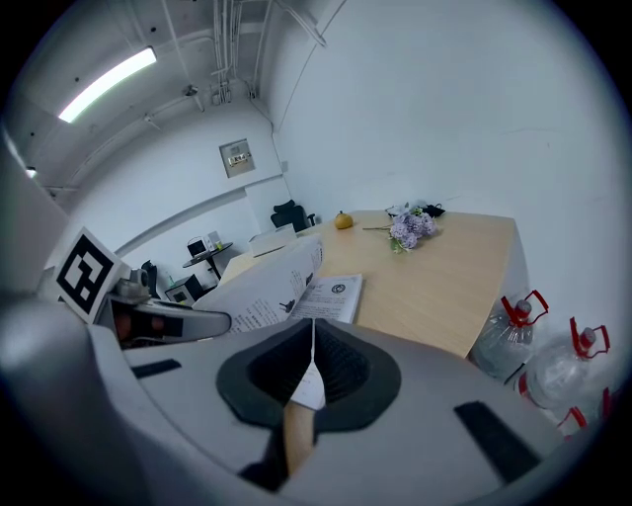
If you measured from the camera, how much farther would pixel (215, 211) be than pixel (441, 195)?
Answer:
158.5 cm
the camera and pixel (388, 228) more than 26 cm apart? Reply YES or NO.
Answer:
YES
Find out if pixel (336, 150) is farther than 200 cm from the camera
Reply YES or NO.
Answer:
NO
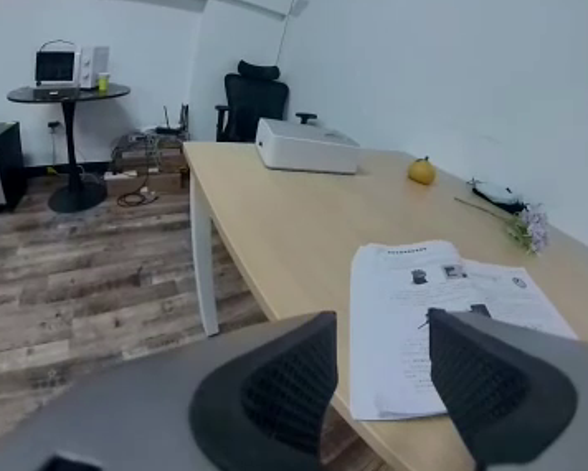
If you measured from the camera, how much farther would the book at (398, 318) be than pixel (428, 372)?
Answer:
5.8 cm
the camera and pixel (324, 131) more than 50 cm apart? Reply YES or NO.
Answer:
YES
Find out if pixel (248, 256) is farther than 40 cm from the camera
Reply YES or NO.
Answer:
NO
